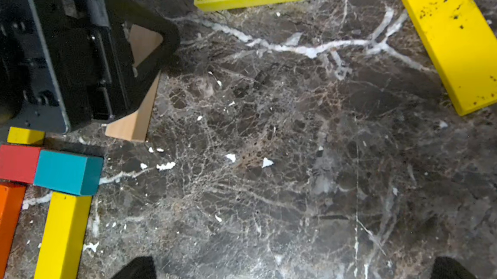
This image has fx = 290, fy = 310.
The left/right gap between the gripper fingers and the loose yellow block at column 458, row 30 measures 91 millimeters to the right.
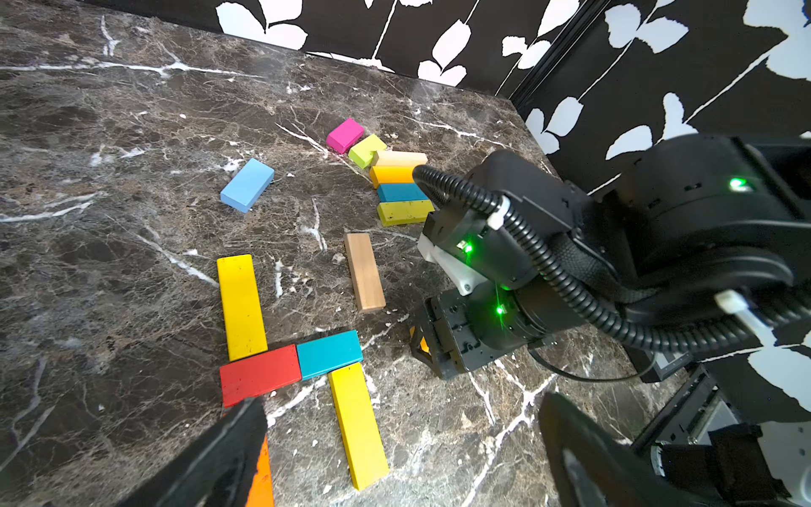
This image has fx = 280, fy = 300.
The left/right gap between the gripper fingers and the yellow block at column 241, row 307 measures 142 millimeters to the left.
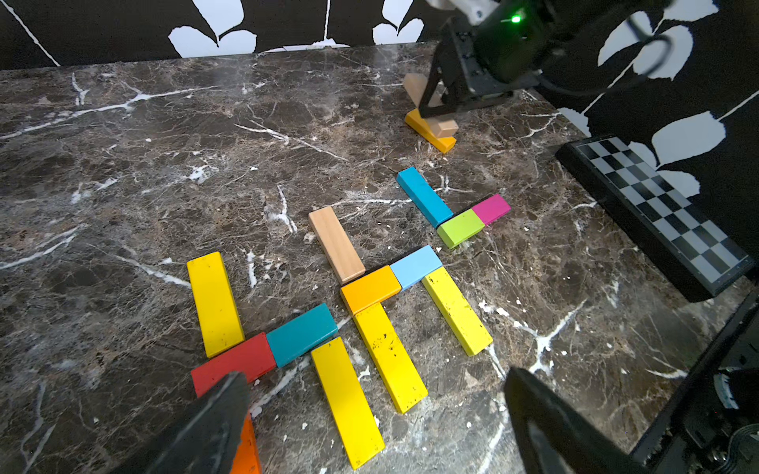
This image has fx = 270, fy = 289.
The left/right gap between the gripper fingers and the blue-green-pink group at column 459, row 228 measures 113 millimeters to the right.
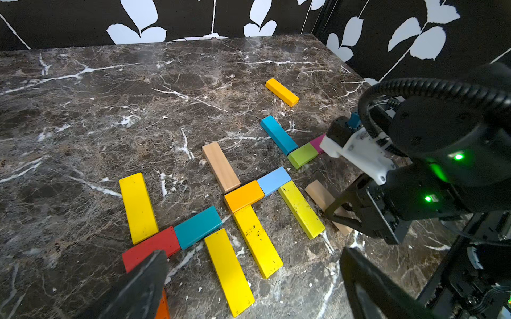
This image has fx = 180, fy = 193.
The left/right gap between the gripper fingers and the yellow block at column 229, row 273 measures 27 millimeters to the left.
